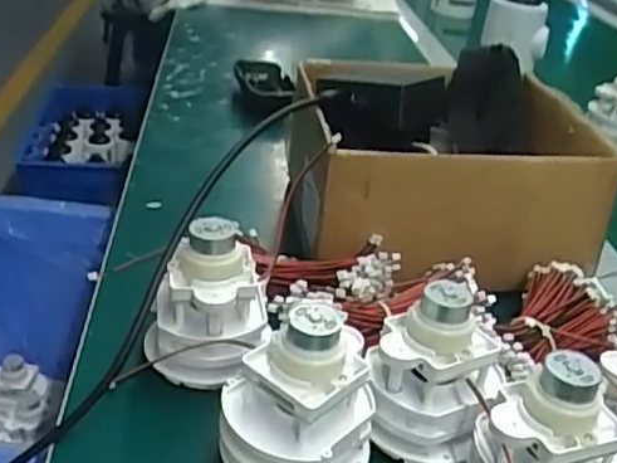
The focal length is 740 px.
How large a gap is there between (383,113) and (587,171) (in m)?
0.144

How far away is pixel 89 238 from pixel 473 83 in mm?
513

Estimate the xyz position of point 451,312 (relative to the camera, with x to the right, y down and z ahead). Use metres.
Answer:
(0.067, 0.038, 0.342)

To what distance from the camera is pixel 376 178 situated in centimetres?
44.7

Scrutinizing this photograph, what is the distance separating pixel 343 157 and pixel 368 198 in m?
0.032

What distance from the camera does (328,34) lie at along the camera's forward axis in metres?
1.086

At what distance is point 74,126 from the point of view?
197.8 cm

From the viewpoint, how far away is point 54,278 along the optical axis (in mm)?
927

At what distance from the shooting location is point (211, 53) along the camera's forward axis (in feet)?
3.076

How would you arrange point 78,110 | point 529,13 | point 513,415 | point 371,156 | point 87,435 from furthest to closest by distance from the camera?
point 78,110 → point 529,13 → point 371,156 → point 87,435 → point 513,415

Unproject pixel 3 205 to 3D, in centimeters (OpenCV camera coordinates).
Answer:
(-36.8, -3.1, 90.6)

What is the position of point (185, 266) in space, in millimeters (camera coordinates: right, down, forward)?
(-64, 18, 388)

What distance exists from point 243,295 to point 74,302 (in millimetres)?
615

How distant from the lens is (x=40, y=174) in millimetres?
1656

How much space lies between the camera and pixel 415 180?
1.473 ft

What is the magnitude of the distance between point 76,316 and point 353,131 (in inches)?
22.14

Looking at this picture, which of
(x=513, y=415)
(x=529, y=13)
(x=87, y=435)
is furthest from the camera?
(x=529, y=13)

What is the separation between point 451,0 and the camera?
4.275 feet

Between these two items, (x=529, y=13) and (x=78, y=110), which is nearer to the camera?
(x=529, y=13)

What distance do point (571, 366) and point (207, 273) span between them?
0.183 meters

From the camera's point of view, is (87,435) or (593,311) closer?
(87,435)

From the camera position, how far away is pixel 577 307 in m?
0.443

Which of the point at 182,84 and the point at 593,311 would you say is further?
the point at 182,84
